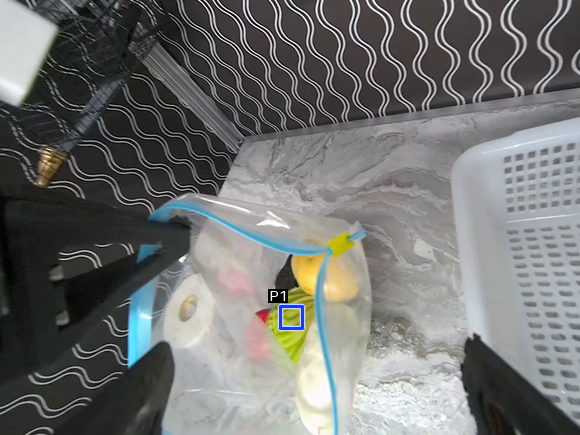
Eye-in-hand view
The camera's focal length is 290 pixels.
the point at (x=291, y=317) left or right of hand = left
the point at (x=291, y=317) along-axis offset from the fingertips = 16.4 cm
